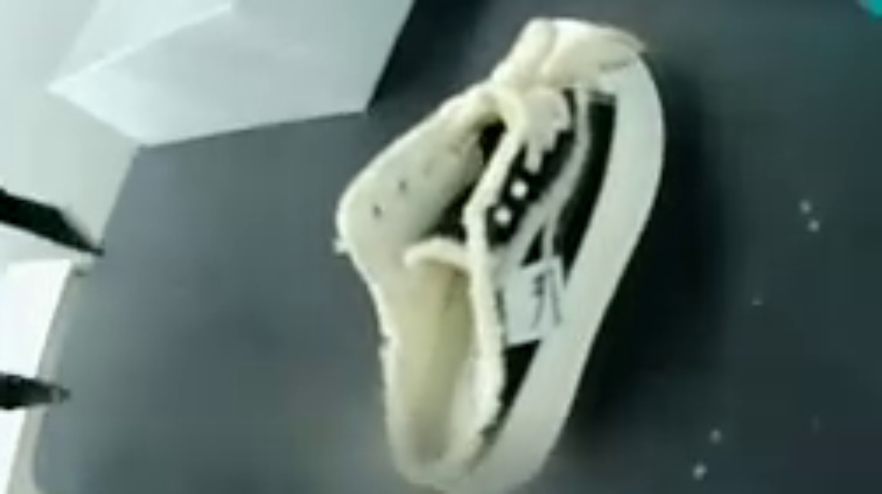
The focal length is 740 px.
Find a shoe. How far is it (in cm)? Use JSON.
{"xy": [502, 243], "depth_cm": 30.9}
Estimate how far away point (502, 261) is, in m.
0.31
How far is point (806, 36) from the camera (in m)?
0.35
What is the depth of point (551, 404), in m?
0.35
